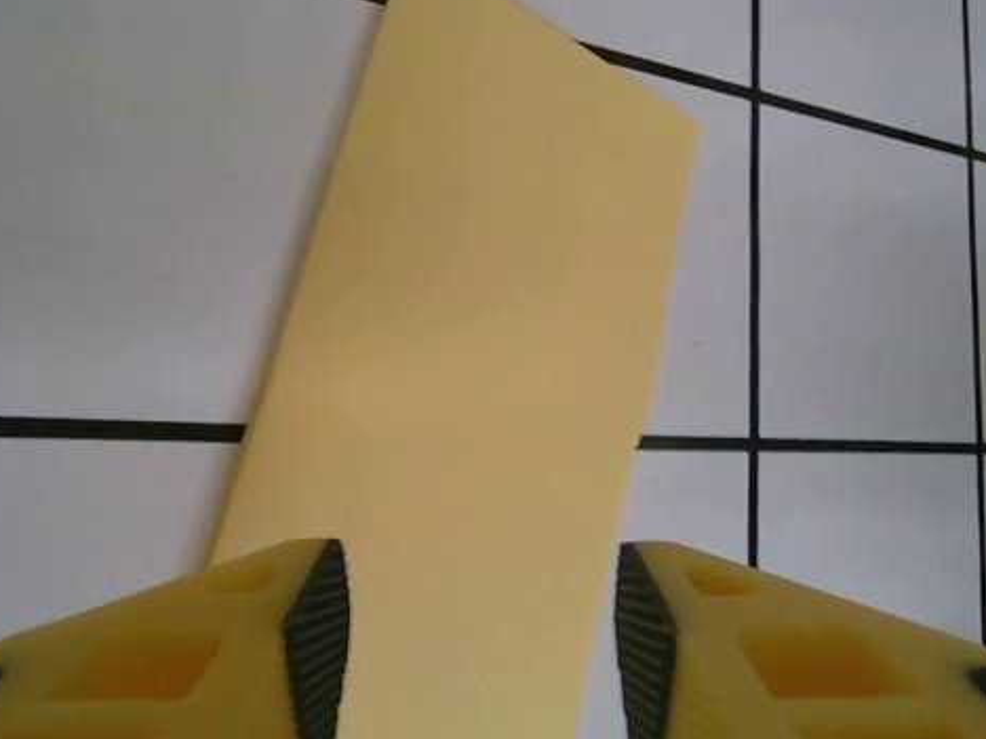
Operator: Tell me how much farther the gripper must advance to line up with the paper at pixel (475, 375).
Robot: ~9.4 cm.
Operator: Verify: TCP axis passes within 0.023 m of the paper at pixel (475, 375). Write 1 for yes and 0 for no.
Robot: 0
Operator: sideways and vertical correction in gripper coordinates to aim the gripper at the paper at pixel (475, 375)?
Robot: Left 0.1 cm, down 3.4 cm.
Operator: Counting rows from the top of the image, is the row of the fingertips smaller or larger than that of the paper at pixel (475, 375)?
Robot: Larger.
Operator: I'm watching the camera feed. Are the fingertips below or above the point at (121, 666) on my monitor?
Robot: Above.
